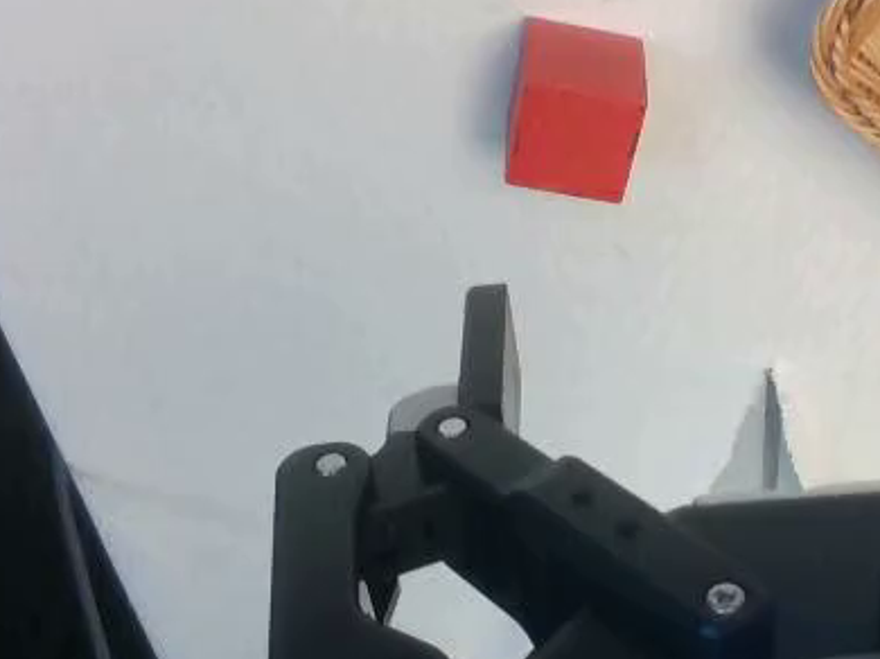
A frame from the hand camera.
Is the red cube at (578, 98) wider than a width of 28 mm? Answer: yes
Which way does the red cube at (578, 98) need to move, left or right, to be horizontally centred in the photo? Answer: left
